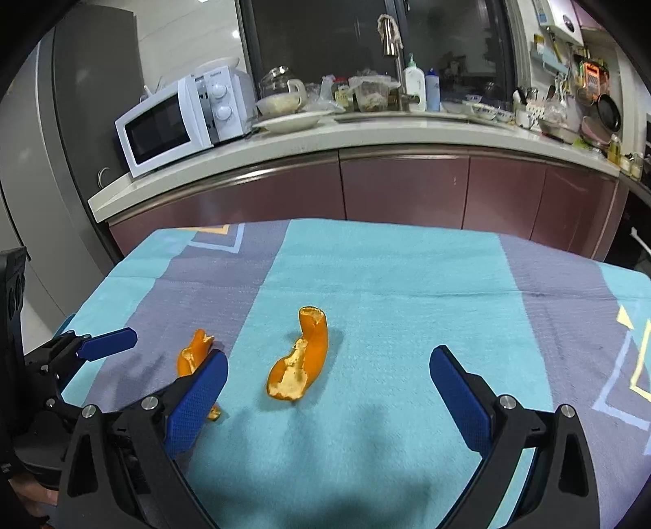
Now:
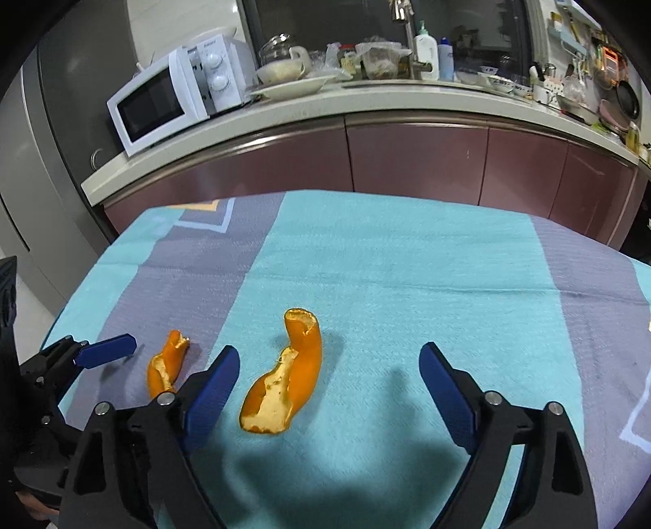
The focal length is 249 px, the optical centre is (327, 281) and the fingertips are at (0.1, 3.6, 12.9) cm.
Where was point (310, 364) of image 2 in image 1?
[320, 347]
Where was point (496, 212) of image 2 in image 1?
[470, 233]
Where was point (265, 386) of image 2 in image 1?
[285, 365]
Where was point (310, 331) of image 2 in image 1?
[319, 322]
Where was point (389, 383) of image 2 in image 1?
[380, 363]
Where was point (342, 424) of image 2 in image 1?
[345, 395]
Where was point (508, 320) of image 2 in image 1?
[474, 316]
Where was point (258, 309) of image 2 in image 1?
[272, 313]
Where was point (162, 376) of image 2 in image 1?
[190, 365]
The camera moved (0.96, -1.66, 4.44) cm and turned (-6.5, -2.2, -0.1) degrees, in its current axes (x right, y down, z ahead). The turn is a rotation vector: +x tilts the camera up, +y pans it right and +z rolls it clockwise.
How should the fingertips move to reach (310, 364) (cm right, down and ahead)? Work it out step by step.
Same point in image 1: (320, 347)
Lens distortion: small
With the camera's turn undone = (320, 347) rotated by (6.5, 2.2, 0.1) degrees = (330, 318)
Parallax in y = 318 - 364 = -46 px
Pixels from centre = 318 - 281 = 37 px
Depth = (focal length · move down - pixels from centre · move ahead) / parallax = (249 · (-1.66) - 37 · 4.44) / (-46) = (-413.34 - 164.28) / (-46) = -577.62 / (-46) = 12.6 cm
Right of the camera = (x - centre x) · depth / focal length = (310 - 327) · 12.6 / 249 = -0.9 cm
Down from the camera = (y - centre y) · depth / focal length = (364 - 281) · 12.6 / 249 = 4.2 cm
Offset = (right, down, depth) - fingertips = (-0.9, 4.2, 12.6) - (0.1, 3.6, 12.9) = (-1.0, 0.6, -0.3) cm
Between the fingers? yes
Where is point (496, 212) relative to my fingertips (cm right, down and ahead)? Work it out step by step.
Same point in image 1: (470, 233)
Lens distortion: too large to triangulate
Depth by eye ≈ 18.7 cm
Right of the camera ≈ 15.8 cm
Down from the camera ≈ -6.5 cm
Offset = (right, down, depth) - fingertips = (15.8, -6.5, 18.7) - (0.1, 3.6, 12.9) = (15.7, -10.1, 5.8) cm
Between the fingers? no
